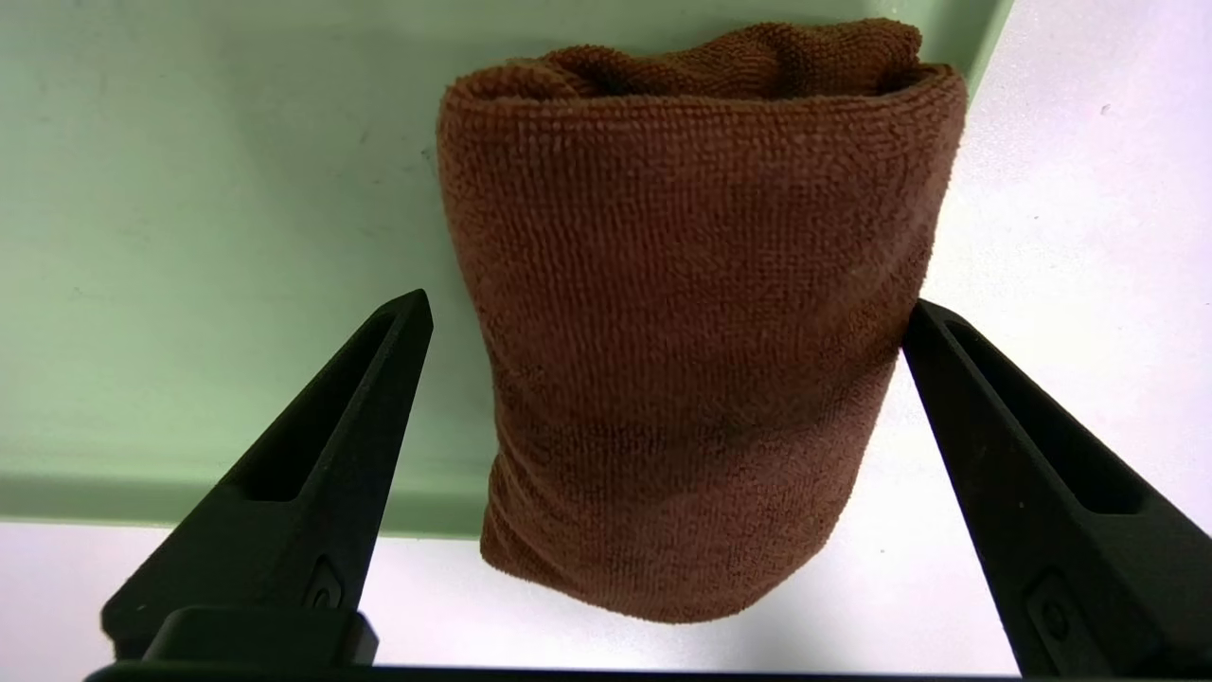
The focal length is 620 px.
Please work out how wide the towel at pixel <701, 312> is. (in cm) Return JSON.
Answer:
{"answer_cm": 7.4}
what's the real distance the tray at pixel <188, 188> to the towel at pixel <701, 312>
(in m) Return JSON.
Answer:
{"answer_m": 0.122}
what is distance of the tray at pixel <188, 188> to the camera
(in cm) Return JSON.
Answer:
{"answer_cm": 13.8}
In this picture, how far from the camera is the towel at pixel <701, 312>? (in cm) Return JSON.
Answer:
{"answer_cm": 9.1}
